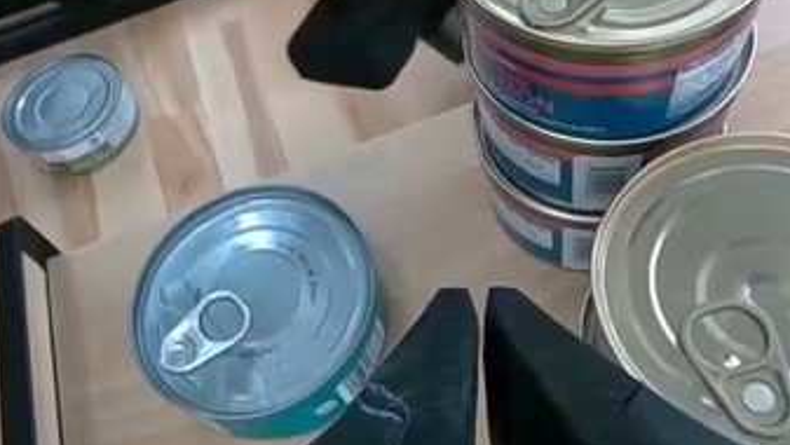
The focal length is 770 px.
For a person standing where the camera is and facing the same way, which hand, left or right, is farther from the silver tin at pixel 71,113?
right
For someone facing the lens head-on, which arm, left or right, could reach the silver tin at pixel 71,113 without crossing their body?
right
